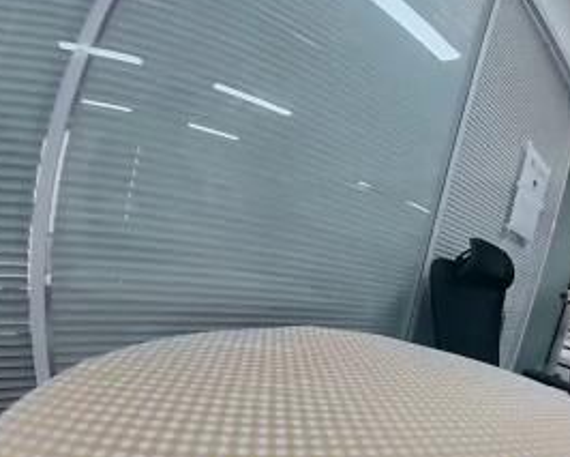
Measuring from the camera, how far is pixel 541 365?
77.07 inches

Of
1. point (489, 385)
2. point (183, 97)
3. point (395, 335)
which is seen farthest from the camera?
point (395, 335)

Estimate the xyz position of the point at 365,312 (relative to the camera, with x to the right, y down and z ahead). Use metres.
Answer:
(0.249, 0.264, 1.022)

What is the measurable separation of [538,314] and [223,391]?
7.804ft

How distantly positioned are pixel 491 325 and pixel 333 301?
70.0 centimetres

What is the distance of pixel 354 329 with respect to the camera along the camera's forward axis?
3.317 ft

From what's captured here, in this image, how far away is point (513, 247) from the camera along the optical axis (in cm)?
139.7

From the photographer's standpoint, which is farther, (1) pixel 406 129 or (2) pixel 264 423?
(1) pixel 406 129

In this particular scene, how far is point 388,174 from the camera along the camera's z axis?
101.6 cm

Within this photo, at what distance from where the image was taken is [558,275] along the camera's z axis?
1906 millimetres

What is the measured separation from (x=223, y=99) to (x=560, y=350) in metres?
2.878

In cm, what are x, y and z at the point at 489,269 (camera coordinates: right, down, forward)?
(72.6, 11.0, 102.9)

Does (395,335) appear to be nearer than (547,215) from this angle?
Yes

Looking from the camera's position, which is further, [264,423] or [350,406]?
[350,406]

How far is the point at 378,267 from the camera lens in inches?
40.53

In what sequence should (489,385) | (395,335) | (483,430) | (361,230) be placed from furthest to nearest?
(395,335) > (361,230) > (489,385) > (483,430)

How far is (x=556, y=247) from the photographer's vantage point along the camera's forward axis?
1.851 meters

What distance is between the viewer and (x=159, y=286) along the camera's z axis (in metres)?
0.767

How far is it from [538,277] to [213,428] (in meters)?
2.021

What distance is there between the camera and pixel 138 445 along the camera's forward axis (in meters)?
0.289

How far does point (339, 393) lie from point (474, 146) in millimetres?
1149

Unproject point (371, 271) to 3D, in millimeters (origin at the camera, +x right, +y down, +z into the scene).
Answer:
(267, 129, 1022)

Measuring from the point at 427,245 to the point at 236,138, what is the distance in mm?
718
